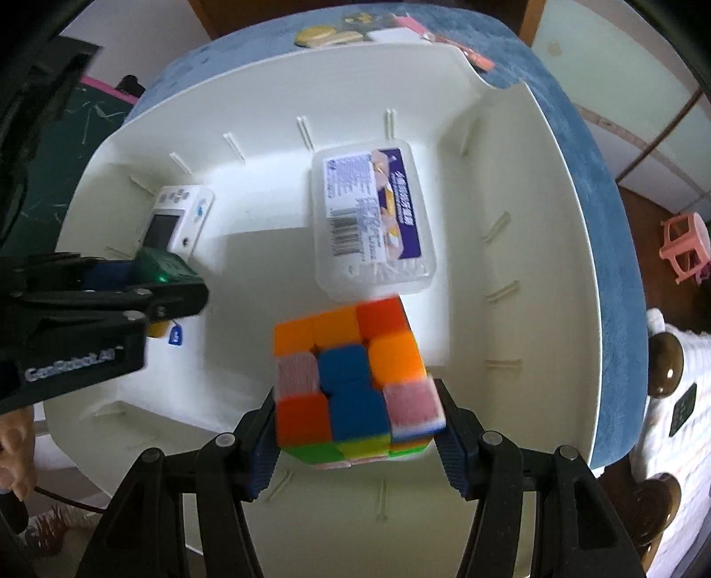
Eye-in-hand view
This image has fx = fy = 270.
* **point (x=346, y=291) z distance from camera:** 5 inches
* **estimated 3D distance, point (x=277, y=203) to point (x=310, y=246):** 2 inches
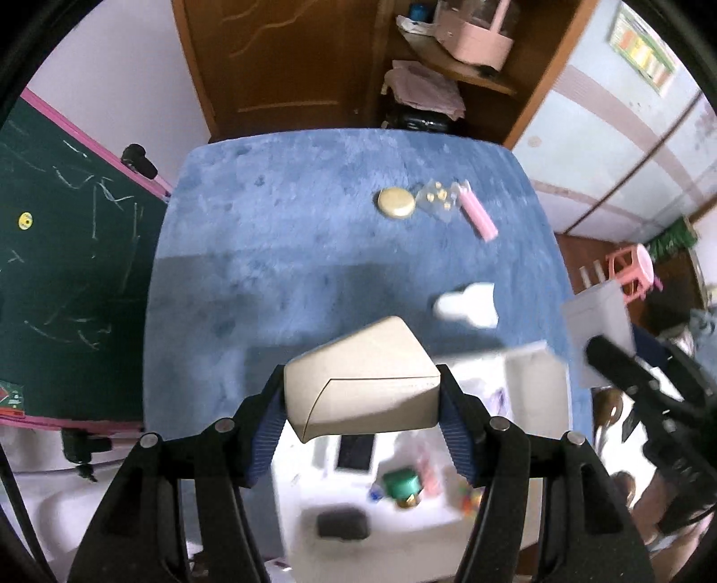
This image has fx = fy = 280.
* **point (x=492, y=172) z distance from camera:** 17 inches
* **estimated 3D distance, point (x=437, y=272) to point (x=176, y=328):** 14 inches
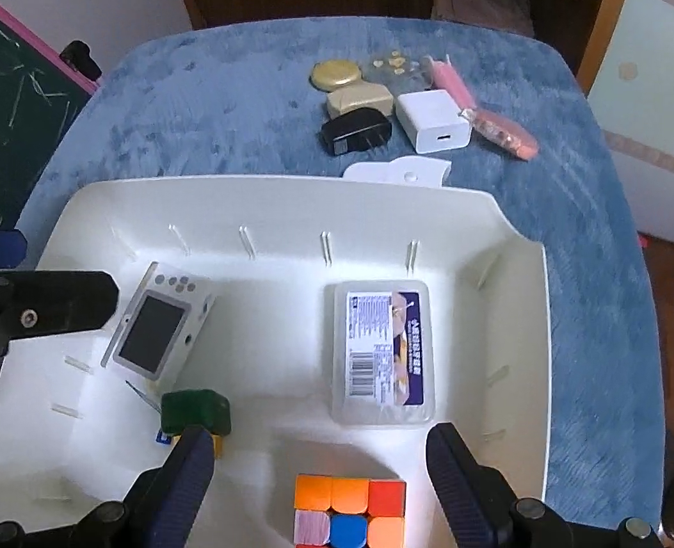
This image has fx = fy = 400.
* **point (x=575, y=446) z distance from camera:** 8 inches
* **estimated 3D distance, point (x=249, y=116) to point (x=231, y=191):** 7 inches
